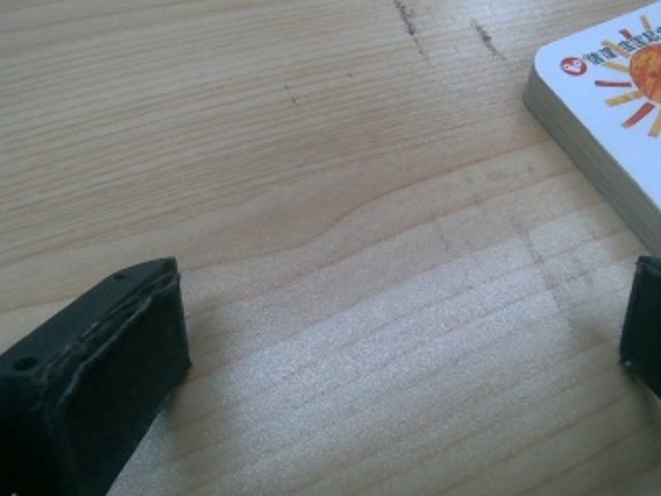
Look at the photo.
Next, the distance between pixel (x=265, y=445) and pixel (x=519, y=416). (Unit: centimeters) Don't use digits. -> Five centimetres
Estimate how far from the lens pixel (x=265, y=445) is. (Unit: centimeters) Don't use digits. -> Nine centimetres
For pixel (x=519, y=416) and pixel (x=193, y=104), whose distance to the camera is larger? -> Pixel (x=193, y=104)
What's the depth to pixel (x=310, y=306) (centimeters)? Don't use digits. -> Ten centimetres
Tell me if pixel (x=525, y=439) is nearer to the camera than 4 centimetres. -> Nope
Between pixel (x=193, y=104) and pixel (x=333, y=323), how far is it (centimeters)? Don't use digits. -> Eight centimetres
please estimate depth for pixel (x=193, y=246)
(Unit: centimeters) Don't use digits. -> Eleven centimetres
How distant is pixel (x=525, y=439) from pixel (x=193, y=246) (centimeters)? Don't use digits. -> Nine centimetres
